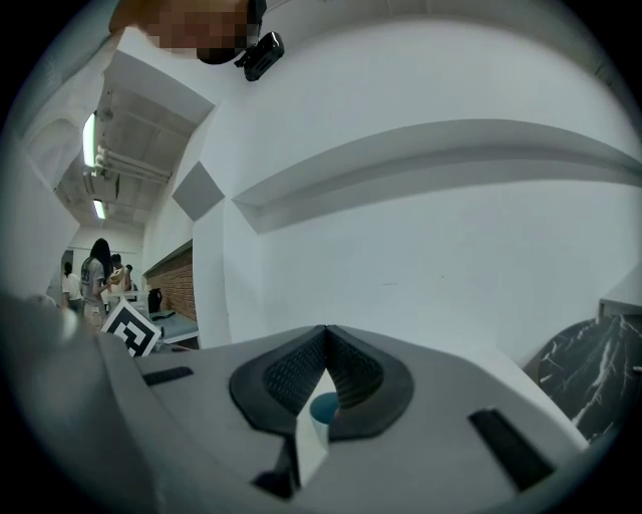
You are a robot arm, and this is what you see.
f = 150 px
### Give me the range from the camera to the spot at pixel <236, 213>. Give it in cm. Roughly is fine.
Around 64 cm.

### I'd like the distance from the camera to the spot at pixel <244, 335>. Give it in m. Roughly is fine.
Around 0.58 m.

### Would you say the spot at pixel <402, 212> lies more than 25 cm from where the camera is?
Yes.

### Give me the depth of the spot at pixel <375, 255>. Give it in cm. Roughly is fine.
Around 50 cm.

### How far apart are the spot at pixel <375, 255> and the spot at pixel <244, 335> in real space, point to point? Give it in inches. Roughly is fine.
Around 25 in.

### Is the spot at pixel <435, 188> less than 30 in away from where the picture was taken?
Yes.

